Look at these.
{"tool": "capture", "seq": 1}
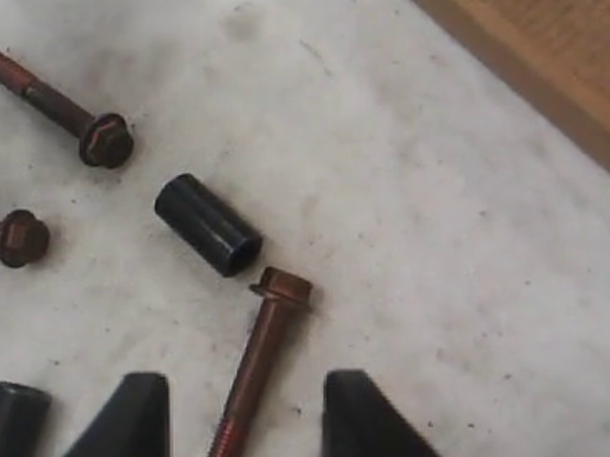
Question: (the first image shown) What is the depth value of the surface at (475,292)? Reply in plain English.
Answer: Maybe 0.241 metres.

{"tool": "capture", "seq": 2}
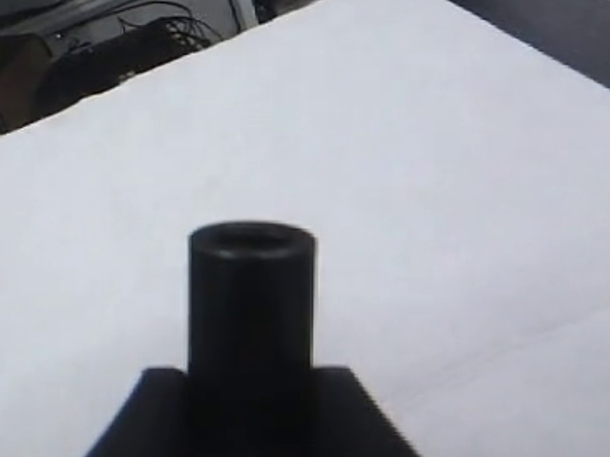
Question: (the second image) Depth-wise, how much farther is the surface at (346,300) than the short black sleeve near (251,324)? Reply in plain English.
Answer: My estimate is 0.310 metres.

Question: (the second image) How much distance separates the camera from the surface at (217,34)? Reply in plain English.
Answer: Around 2.365 metres.

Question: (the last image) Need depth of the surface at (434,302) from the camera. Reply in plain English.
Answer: About 0.399 metres from the camera.

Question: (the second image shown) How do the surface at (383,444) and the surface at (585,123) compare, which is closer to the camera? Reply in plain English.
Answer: The surface at (383,444), I think.

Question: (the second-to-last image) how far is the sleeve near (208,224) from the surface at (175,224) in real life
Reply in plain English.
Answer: About 0.012 metres, straight-line.

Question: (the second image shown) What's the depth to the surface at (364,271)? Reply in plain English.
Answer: 0.427 metres or so.

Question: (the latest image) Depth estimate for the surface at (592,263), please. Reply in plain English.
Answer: 0.396 metres, roughly.

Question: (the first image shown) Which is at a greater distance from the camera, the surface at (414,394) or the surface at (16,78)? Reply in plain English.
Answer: I'd go with the surface at (16,78).

